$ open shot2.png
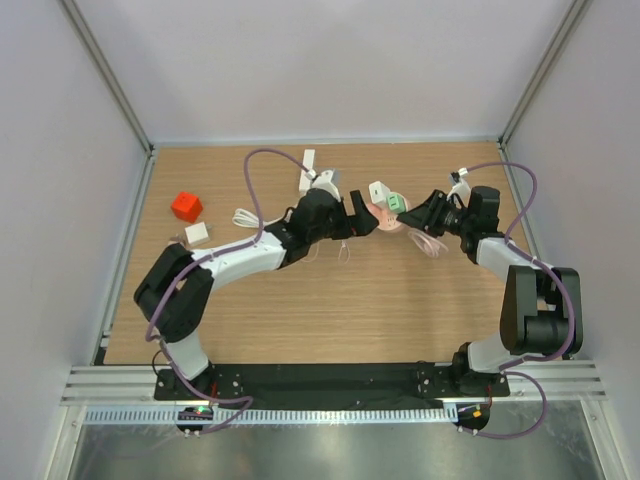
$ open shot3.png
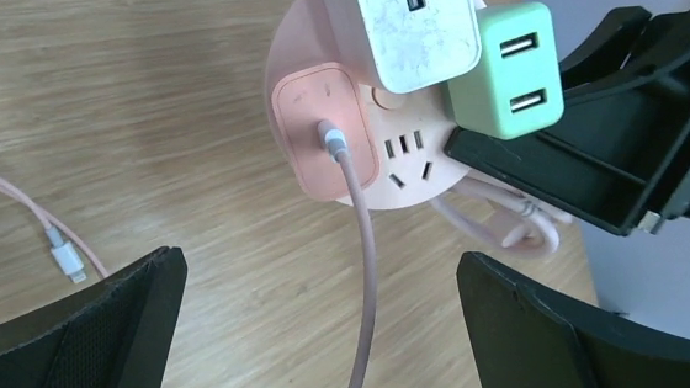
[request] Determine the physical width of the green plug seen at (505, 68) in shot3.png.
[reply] 0.04 m, roughly.
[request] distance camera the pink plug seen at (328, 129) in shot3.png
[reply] I'd say 0.15 m.
